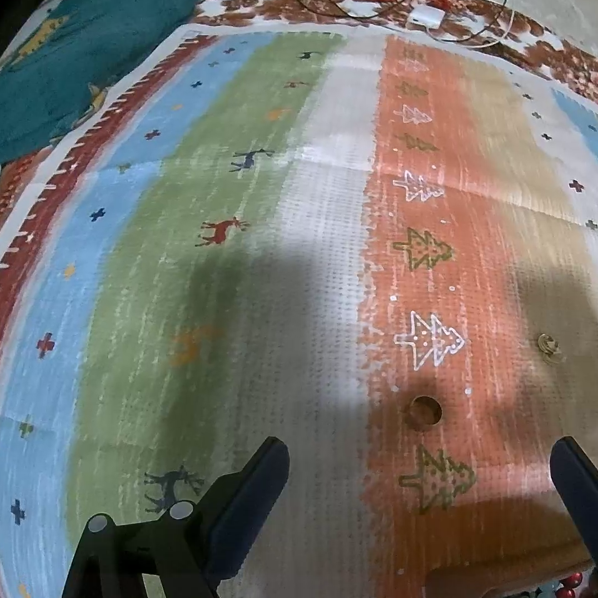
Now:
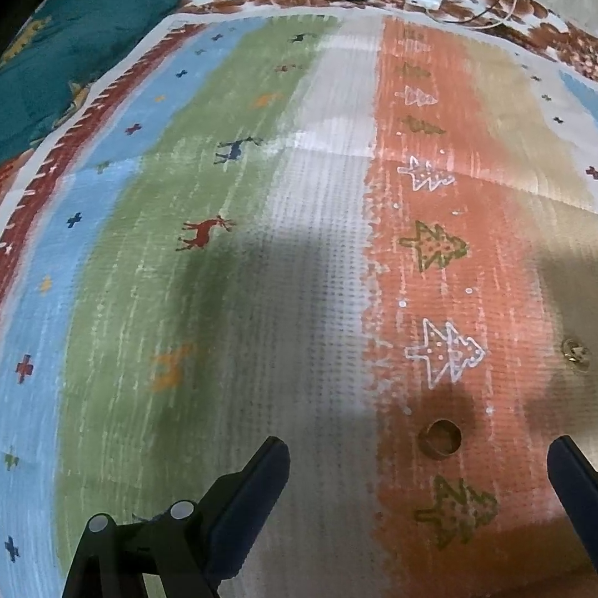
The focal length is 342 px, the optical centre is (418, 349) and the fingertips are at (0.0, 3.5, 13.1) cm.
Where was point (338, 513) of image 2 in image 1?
[331, 475]
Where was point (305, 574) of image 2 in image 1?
[299, 531]
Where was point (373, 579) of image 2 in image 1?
[360, 538]
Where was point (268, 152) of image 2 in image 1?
[279, 163]
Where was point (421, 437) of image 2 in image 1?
[406, 410]
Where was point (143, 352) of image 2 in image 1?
[164, 331]
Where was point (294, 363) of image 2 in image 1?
[299, 344]
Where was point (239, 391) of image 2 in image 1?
[250, 366]
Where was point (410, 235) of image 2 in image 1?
[403, 239]
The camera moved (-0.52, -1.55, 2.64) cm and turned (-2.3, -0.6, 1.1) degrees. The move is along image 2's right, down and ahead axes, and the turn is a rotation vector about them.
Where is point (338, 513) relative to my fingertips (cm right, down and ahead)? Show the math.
In image 1: (331, 475)
Lens distortion: too large to triangulate
Depth by eye ~ 13.8 cm
Right of the camera ~ -3.6 cm
Down from the camera ~ 7.4 cm
From the fingertips = (right, down, depth) - fingertips = (-3.6, 7.4, 13.8) - (0.0, 3.5, 13.1) = (-3.6, 3.9, 0.7) cm
If I closed now, would that point be between the fingertips? no
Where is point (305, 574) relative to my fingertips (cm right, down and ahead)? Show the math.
In image 1: (299, 531)
Lens distortion: too large to triangulate
Depth by eye ~ 12.2 cm
Right of the camera ~ -5.0 cm
Down from the camera ~ 10.0 cm
From the fingertips = (right, down, depth) - fingertips = (-5.0, 10.0, 12.2) - (0.0, 3.5, 13.1) = (-5.0, 6.5, -0.9) cm
If I closed now, would that point be between the fingertips? no
